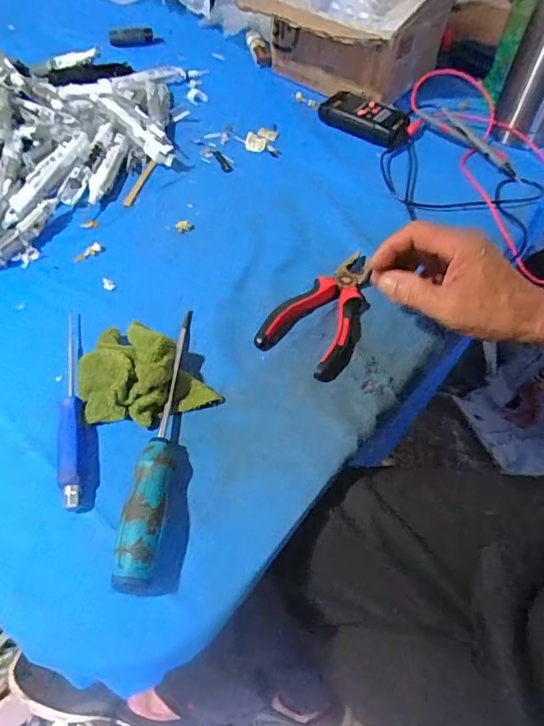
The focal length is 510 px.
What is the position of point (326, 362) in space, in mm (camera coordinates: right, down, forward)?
(47, -1, 441)

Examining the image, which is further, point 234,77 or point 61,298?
point 234,77

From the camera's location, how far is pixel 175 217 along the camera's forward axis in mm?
561

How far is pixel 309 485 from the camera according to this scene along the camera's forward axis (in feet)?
1.284

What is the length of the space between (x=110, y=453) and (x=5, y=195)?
1.088 feet

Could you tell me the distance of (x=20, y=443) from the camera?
1.307 feet

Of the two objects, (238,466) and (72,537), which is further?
(238,466)

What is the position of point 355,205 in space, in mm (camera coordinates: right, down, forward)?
(96, -181, 588)

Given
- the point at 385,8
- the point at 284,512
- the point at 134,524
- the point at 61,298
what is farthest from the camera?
the point at 385,8

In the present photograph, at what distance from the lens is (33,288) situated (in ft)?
1.631

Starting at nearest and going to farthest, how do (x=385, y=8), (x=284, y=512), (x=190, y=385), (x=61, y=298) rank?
1. (x=284, y=512)
2. (x=190, y=385)
3. (x=61, y=298)
4. (x=385, y=8)

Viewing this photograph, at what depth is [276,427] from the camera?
1.370 ft

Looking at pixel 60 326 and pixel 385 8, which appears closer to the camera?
pixel 60 326

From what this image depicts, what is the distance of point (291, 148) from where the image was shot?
2.134 feet

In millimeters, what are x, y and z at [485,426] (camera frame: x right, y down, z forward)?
(435, 130, 1047)

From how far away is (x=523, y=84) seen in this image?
2.127 ft

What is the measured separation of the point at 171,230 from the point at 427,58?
492mm

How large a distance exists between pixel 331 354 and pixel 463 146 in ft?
1.291

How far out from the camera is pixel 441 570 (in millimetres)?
393

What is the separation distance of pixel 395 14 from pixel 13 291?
0.575 metres

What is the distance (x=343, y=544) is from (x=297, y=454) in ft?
0.271

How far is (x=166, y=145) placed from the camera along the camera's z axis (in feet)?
1.937

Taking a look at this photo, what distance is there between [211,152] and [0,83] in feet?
0.943
